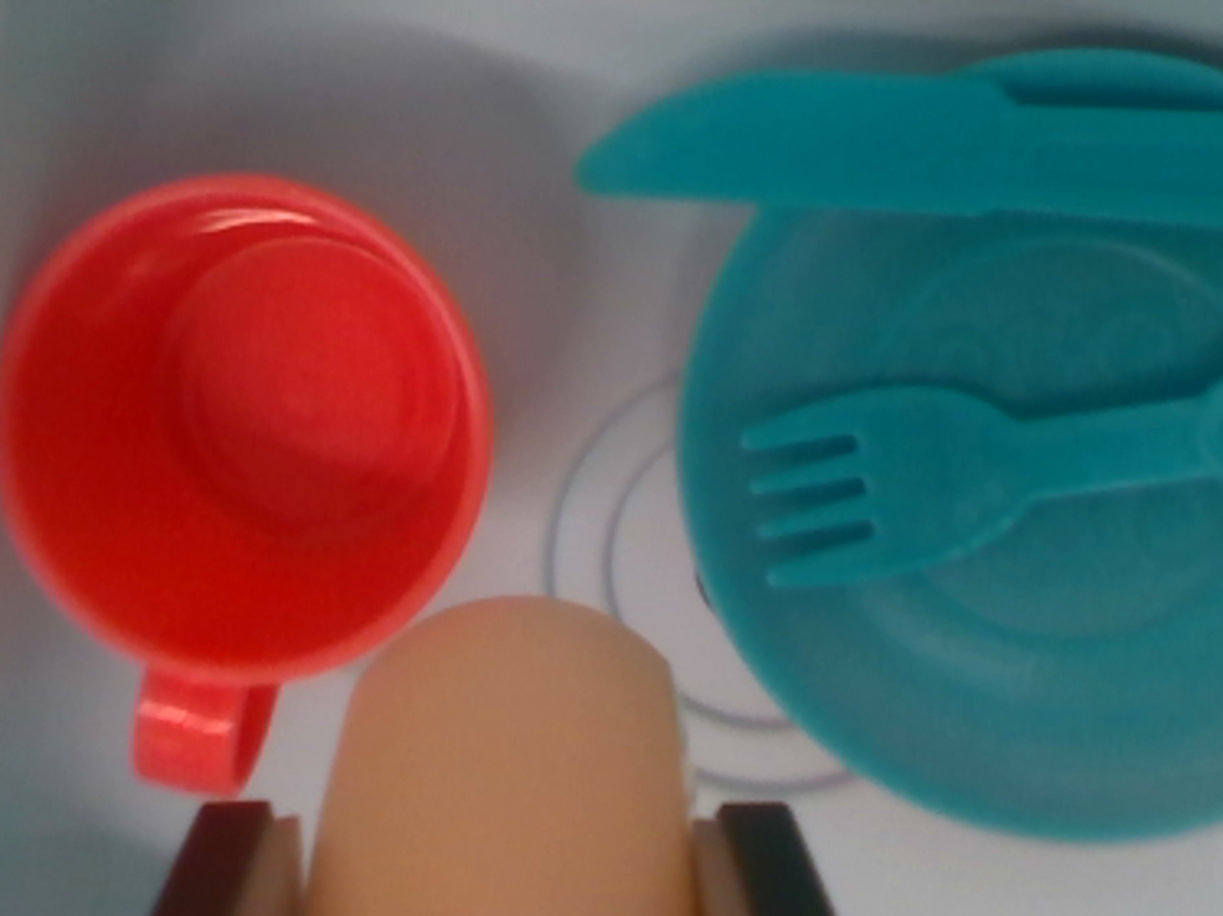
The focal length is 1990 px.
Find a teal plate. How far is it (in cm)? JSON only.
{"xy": [1146, 662], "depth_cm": 25.4}
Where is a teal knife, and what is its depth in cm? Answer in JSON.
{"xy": [819, 139], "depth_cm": 24.9}
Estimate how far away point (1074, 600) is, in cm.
25.5
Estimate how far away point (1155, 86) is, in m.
0.248
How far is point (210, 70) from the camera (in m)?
0.264
